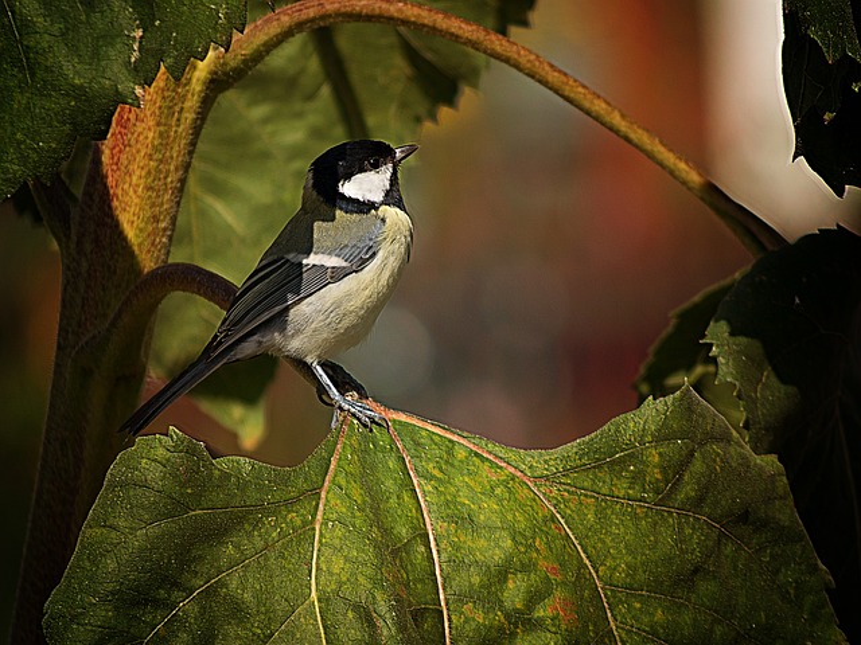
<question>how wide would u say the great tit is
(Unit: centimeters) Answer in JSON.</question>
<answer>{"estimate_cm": 4.1}</answer>
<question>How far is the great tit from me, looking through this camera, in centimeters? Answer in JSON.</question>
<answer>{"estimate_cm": 58.4}</answer>
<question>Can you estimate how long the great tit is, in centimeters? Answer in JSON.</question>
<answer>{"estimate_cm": 13.0}</answer>
